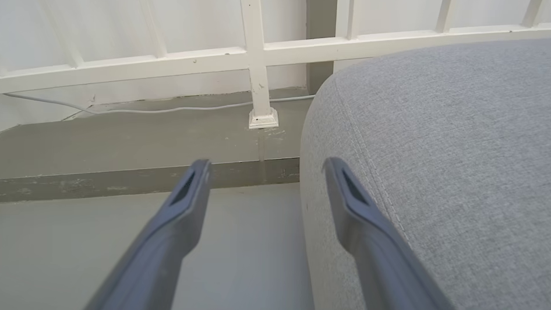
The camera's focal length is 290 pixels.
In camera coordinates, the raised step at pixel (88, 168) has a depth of 61.0 centimetres.
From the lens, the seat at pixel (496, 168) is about 17.3 centimetres away.
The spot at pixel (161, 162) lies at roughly 61.4 centimetres from the camera.
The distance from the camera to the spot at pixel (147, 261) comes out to 6.6 centimetres.
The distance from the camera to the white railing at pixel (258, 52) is 59.3 centimetres.
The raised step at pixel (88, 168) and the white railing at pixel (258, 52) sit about 45.8 centimetres from each other.
